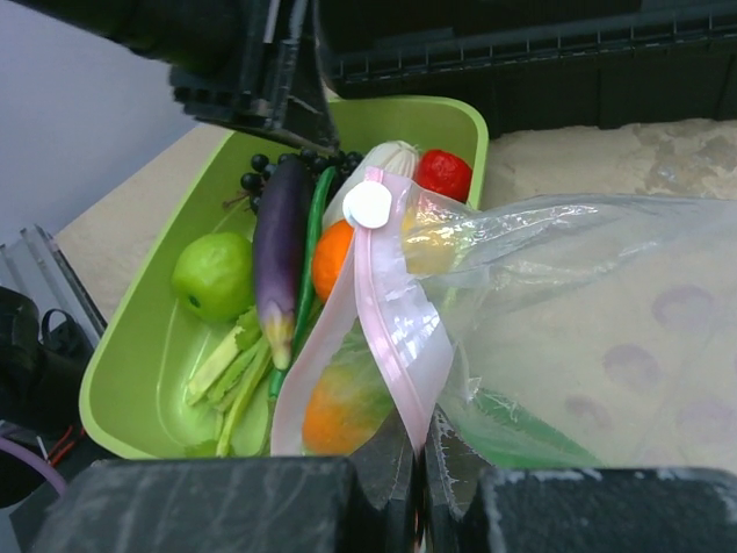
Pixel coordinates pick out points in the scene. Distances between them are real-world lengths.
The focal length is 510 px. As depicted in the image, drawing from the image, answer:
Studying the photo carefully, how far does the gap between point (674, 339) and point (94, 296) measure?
0.576 m

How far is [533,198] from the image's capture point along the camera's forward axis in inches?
17.57

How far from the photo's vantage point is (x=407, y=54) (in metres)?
0.439

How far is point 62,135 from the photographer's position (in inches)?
25.70

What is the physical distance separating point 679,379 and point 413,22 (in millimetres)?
350

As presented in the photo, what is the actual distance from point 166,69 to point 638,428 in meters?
0.677

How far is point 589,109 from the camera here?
461 millimetres

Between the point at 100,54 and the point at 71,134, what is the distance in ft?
0.341

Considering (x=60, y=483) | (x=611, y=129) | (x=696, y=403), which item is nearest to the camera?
(x=696, y=403)

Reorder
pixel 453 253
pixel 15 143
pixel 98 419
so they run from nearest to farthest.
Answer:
pixel 453 253, pixel 98 419, pixel 15 143

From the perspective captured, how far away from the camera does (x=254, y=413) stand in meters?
0.429

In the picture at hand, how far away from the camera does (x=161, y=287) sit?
18.56 inches

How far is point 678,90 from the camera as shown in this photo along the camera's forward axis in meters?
0.416

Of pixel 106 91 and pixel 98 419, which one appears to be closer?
pixel 98 419

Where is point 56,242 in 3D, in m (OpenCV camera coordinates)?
(-0.386, -0.042, 0.672)

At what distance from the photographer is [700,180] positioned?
1.350ft

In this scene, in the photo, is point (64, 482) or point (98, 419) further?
point (64, 482)

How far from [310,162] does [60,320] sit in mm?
320

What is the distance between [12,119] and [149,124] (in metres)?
0.144

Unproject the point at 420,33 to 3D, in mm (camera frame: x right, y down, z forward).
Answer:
(46, -208, 430)

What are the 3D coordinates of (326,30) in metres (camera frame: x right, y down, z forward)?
(-0.035, -0.215, 0.448)

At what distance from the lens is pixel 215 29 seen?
285 millimetres
